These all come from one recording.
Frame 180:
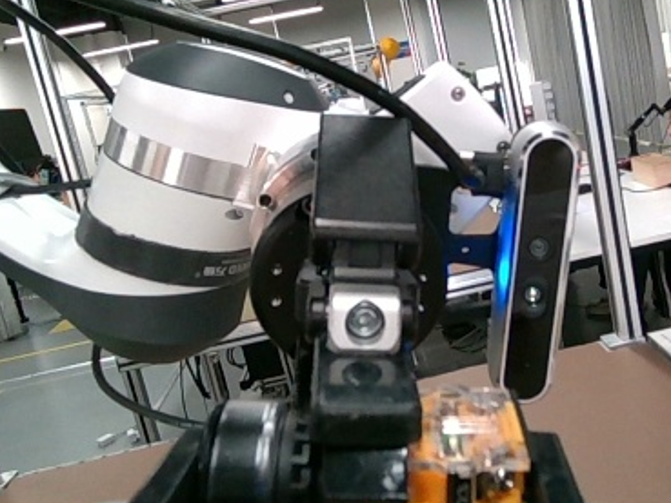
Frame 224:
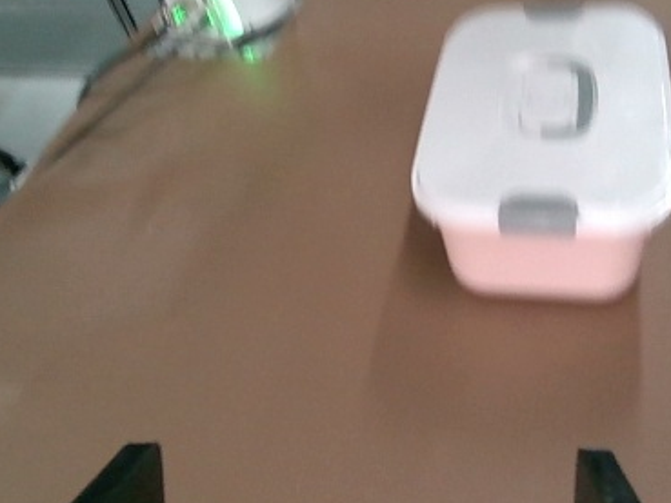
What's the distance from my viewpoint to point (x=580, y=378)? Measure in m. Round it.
Measured from the camera, point (x=580, y=378) is 0.64 meters away.
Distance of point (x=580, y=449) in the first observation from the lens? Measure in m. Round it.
Relative to the camera, point (x=580, y=449) in the first observation sits at a depth of 0.94 meters.
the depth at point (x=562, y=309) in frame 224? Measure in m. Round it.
From the lens, point (x=562, y=309) in frame 224 is about 0.69 meters away.
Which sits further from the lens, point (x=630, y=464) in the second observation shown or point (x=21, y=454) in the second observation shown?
Looking at point (x=21, y=454) in the second observation shown and point (x=630, y=464) in the second observation shown, the one further back is point (x=21, y=454) in the second observation shown.
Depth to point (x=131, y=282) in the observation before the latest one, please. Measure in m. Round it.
The distance from the camera to point (x=131, y=282) in the observation before the latest one comes out to 0.35 meters.
